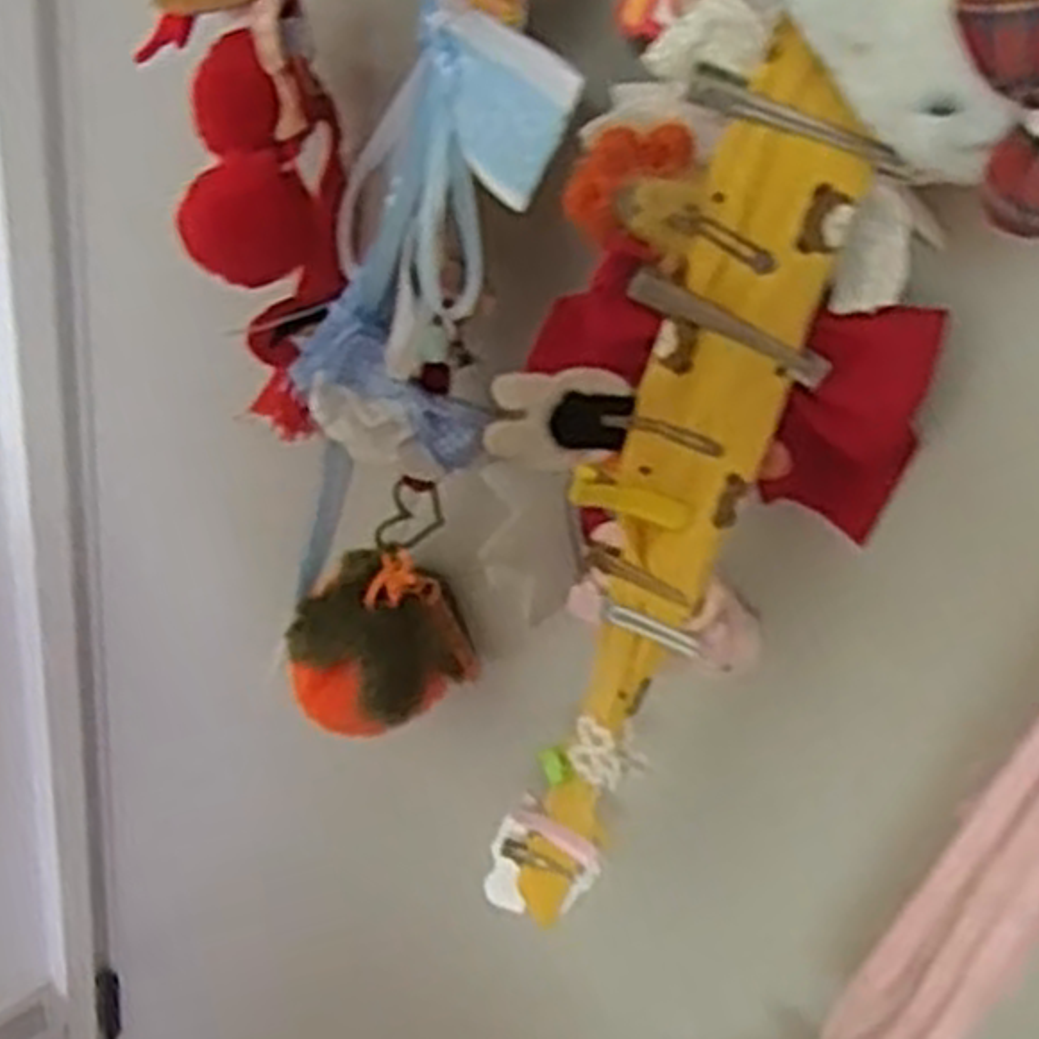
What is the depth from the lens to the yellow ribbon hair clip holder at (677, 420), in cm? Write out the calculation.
Edge pixels: (832, 81), (488, 896)
Real size across the view ≈ 26.1 cm
Size in pixels = √((832 − 488)² + (896 − 81)²) = 885 px
Focal length ≈ 1340 px
Depth = focal length × real size ÷ size in pixels = 1340 × 26.1 ÷ 885 = 39.5 cm
